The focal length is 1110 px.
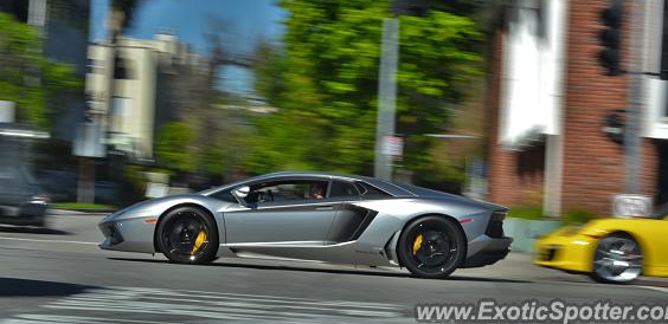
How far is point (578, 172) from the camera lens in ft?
71.2

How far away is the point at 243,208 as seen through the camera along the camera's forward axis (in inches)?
508

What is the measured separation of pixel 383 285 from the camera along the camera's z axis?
37.6 ft

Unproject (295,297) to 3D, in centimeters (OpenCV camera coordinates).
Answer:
(-34, 119, 978)

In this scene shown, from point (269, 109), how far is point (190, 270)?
130 ft

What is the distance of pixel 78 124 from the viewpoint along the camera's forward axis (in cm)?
4268

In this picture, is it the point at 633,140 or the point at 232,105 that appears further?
the point at 232,105

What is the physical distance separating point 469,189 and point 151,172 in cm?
1722

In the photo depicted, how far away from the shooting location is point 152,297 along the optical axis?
920cm

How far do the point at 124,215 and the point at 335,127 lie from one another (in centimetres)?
2292

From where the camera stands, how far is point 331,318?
27.3 ft

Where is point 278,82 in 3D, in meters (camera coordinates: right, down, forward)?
(-2.53, -3.67, 51.10)

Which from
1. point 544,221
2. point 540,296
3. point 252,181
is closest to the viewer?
point 540,296

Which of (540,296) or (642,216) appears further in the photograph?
(642,216)

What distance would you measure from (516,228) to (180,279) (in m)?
10.9

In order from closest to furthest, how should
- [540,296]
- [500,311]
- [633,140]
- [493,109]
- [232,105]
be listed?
1. [500,311]
2. [540,296]
3. [633,140]
4. [493,109]
5. [232,105]

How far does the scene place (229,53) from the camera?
187 feet

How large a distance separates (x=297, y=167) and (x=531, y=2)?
47.5 ft

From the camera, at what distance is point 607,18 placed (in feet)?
50.1

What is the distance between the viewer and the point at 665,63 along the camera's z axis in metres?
15.0

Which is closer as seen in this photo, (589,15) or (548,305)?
(548,305)

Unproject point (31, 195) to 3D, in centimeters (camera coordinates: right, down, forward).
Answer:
(-579, 65, 2121)

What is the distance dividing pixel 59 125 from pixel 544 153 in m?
23.6
